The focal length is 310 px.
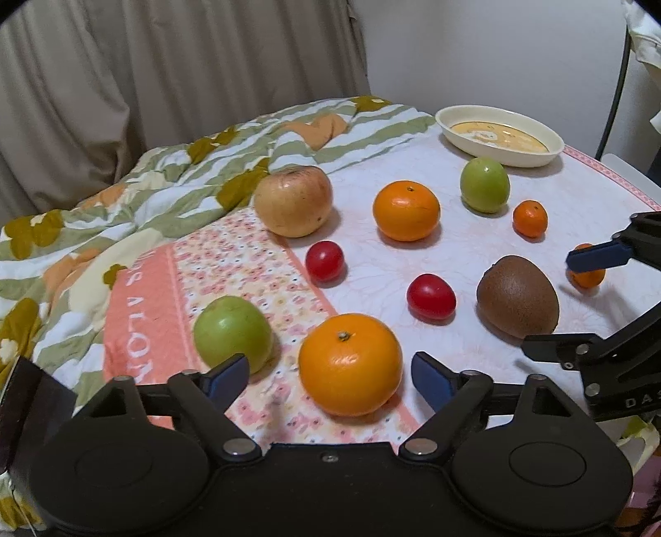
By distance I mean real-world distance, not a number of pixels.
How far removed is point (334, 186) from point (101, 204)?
856 mm

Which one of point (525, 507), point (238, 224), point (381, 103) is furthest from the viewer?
point (381, 103)

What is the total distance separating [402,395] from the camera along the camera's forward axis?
17.5 centimetres

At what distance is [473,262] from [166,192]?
800mm

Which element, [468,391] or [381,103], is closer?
[468,391]

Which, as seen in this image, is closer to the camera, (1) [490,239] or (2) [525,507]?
(2) [525,507]

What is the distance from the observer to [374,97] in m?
1.11

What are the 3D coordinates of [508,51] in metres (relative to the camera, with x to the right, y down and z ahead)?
(0.542, -0.725, 0.612)

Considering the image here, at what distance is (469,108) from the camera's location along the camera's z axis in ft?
1.35

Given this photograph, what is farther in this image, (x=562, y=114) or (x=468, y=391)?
(x=562, y=114)

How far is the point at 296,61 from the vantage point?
116.6cm

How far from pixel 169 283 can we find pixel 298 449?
255 mm

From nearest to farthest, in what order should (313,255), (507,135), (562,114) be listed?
(313,255)
(507,135)
(562,114)

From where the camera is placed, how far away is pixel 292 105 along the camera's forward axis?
1319mm

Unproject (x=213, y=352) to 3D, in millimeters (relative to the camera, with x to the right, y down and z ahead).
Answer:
(-71, 38, 174)

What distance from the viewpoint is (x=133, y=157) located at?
3.391 feet

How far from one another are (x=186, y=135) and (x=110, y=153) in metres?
0.38

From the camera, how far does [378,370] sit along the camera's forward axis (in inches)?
5.86

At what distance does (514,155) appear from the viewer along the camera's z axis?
0.30 m

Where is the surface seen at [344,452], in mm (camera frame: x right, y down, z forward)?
(3, 36, 61)

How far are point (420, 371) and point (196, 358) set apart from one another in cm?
16.2

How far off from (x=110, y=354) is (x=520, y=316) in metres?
0.30

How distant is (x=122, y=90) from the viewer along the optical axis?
0.82 metres
